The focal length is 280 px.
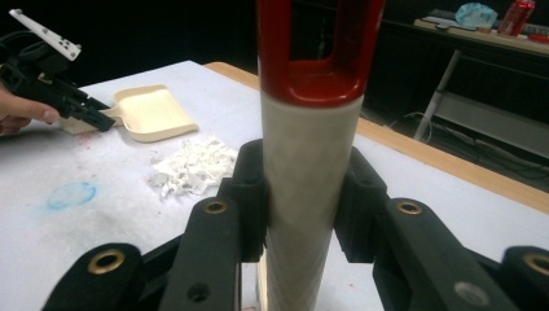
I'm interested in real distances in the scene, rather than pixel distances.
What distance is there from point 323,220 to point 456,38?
3.761ft

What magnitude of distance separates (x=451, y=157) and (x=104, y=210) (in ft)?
1.754

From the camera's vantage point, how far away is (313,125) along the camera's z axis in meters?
0.069

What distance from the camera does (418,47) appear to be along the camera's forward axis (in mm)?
1553

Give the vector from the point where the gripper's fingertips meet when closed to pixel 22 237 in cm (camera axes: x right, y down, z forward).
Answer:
(-26.0, 7.3, 16.7)

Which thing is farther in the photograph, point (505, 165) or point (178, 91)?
point (505, 165)

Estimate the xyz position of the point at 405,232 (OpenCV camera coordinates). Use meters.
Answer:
(0.030, 0.017, 0.063)

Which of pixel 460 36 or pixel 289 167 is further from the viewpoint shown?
pixel 460 36

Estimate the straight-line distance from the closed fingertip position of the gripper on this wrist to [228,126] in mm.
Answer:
383

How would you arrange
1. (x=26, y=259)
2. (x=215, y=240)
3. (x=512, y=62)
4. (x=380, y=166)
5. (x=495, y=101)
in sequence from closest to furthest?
1. (x=215, y=240)
2. (x=26, y=259)
3. (x=380, y=166)
4. (x=512, y=62)
5. (x=495, y=101)

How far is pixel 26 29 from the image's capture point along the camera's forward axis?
0.353 meters

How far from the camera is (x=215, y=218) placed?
0.069 metres

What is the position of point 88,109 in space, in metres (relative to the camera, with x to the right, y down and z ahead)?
(-0.268, -0.068, 0.405)

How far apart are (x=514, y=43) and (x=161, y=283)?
1244mm

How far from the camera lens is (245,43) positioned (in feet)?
5.116

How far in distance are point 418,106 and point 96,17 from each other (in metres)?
1.651

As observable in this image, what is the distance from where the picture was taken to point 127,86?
1.867 ft

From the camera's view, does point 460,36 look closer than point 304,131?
No

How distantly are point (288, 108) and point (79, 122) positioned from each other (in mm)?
455

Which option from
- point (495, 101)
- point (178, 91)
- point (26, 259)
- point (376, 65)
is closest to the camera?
point (26, 259)

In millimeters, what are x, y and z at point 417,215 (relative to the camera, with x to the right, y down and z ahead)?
(36, 15, 69)

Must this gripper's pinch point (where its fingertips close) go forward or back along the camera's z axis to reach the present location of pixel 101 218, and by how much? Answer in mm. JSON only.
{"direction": "forward", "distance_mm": 193}

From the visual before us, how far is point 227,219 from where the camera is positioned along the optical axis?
6.8cm

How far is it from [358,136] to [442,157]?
150 millimetres

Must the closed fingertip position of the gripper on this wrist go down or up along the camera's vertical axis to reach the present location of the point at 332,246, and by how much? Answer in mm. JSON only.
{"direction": "down", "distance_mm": 90}

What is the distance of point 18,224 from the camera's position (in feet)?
0.953

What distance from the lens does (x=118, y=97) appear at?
51.8cm
